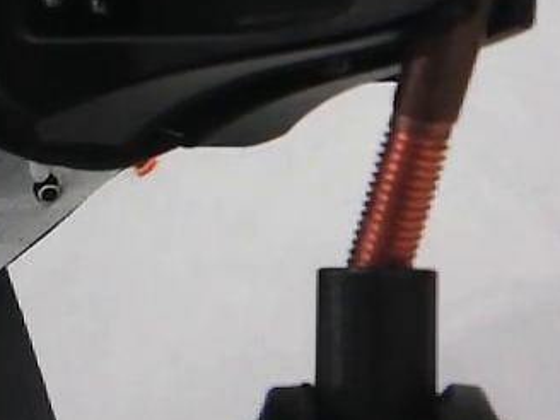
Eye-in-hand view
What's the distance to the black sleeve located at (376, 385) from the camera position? 110 mm.
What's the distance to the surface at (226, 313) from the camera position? 539 mm.
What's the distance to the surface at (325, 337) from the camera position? 116 mm.
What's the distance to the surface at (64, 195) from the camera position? 2275 mm.
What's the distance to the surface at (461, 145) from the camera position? 515 mm.
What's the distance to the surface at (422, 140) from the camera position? 112 mm.
